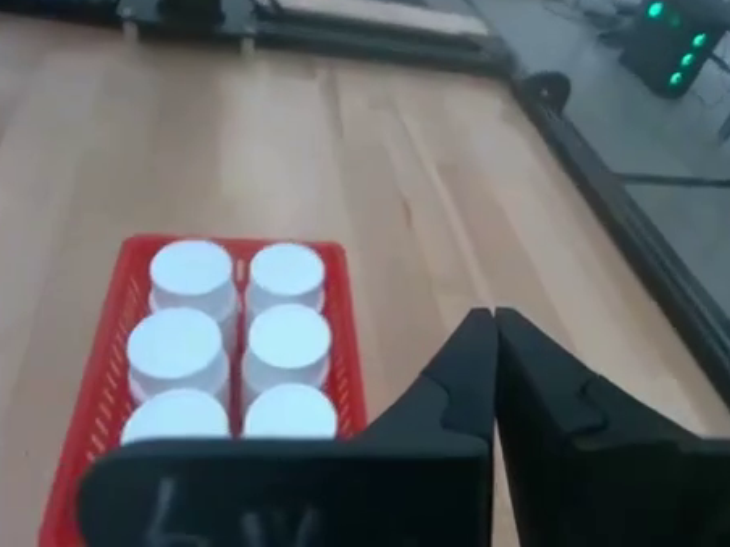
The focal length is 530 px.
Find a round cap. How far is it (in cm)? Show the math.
Pixel: (291, 412)
Edge pixels: (247, 411), (335, 411)
Size in the image = 335 − 247 = 88 px
Actual size ≈ 3.3 cm
Distance = focal length × actual size ÷ size in the image = 530 × 3.3 ÷ 88 = 19.9 cm
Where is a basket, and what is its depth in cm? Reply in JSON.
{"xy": [105, 404], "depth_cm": 20.6}
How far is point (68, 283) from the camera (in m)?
0.298
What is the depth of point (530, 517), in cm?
7.8
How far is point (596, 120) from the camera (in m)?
2.763
